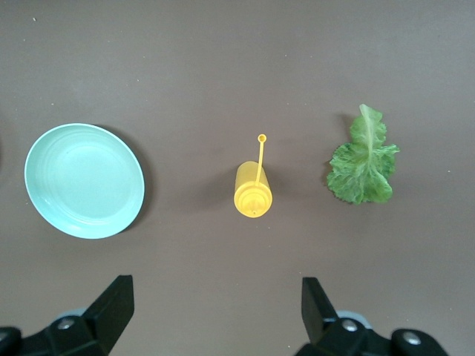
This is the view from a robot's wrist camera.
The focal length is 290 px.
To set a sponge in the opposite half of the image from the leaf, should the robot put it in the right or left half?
Left

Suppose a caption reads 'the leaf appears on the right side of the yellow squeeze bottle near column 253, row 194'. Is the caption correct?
Yes

